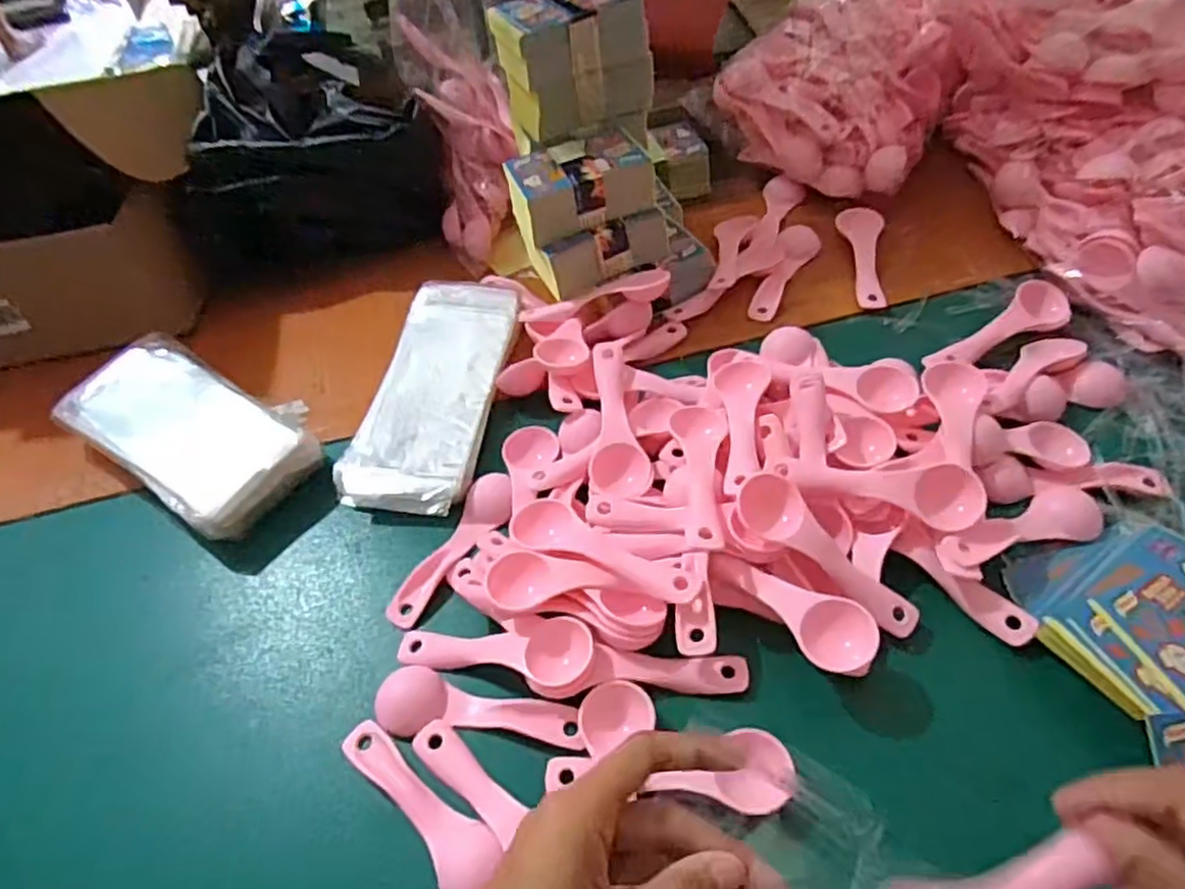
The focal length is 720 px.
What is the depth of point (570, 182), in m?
0.495
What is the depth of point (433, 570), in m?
0.426
